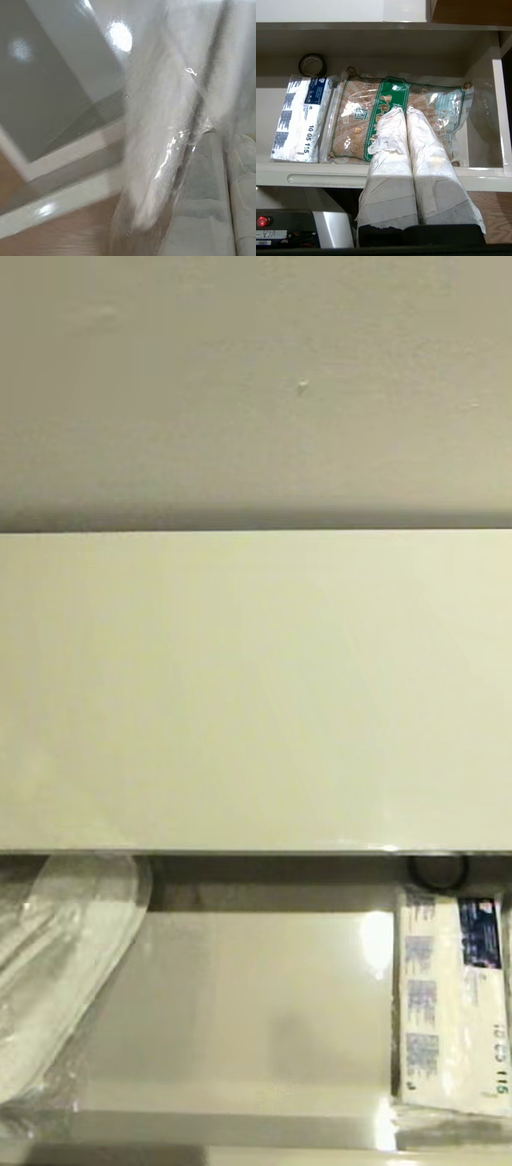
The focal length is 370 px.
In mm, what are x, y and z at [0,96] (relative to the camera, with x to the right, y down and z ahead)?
(-117, -29, 377)

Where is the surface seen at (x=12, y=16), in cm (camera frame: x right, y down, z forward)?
(-12.1, -11.9, 43.5)

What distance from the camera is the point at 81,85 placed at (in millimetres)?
490

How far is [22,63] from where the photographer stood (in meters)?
0.42

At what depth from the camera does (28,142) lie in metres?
0.38

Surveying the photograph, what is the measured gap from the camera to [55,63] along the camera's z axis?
46.6 centimetres

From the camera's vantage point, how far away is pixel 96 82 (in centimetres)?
48.4

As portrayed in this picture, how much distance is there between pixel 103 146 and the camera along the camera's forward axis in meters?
0.34

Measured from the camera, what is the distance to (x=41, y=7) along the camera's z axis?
1.530 ft

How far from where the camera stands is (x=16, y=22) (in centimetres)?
43.9
